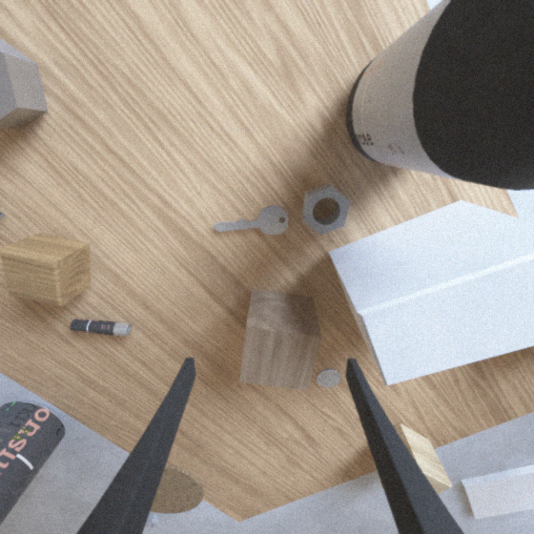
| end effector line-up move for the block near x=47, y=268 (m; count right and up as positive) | -0.134, +0.022 |
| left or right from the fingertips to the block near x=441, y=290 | right |
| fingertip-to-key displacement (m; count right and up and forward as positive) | -0.005, +0.045, +0.083 |
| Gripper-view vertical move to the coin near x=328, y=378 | down |
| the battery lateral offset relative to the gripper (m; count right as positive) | -0.132 |
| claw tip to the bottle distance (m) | 0.106 |
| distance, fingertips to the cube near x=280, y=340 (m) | 0.049 |
